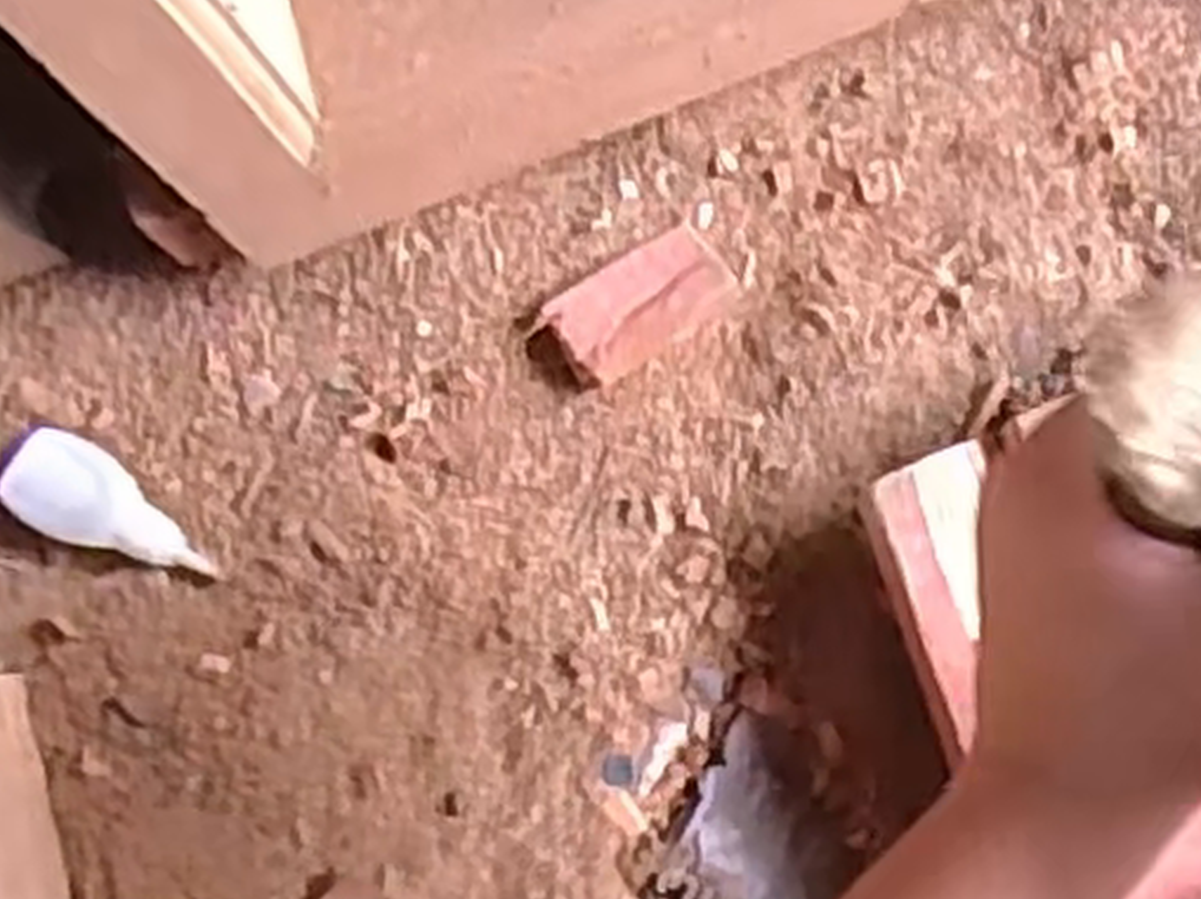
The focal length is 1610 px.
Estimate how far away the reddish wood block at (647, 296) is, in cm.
56.6
